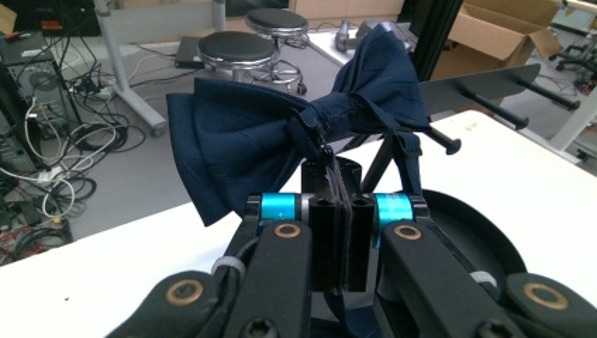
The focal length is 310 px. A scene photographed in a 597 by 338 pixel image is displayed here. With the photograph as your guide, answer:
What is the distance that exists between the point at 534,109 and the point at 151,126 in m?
2.483

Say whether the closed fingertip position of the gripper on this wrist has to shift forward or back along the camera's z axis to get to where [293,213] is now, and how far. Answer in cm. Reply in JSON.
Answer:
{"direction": "back", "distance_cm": 2.5}

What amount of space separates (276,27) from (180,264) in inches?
55.99

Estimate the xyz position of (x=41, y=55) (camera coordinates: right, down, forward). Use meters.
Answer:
(-1.027, -0.453, 1.216)

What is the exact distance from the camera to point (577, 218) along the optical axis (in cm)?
40.6

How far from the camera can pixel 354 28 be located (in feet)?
8.879

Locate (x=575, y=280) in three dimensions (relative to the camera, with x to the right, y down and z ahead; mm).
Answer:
(304, 123, 331)

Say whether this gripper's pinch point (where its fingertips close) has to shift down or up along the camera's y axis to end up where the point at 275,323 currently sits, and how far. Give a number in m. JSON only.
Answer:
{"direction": "down", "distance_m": 0.018}

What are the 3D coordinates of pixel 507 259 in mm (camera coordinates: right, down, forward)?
(210, 91, 301)

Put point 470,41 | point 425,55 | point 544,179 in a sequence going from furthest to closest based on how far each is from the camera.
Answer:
point 470,41 > point 425,55 > point 544,179

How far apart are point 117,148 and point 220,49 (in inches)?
24.57

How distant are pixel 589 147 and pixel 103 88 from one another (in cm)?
269.1

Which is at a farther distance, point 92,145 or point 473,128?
point 92,145

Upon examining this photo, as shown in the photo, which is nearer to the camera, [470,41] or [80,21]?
[470,41]

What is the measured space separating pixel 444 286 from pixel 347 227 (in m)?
0.031

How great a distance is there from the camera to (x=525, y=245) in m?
0.363

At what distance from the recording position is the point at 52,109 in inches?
49.09

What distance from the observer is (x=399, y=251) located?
0.065m

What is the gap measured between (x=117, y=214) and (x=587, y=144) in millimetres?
2405

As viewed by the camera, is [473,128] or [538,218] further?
[473,128]

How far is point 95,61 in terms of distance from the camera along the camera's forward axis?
181.2 centimetres

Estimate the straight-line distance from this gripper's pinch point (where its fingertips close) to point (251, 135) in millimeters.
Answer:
42

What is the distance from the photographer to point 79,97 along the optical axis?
153.9cm

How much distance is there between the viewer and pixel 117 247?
0.967ft

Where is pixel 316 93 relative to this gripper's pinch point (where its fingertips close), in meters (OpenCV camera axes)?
(0.110, -0.479, 1.821)

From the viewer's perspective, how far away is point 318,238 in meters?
0.084

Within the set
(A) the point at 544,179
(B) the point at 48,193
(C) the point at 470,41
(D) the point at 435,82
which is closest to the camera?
(D) the point at 435,82
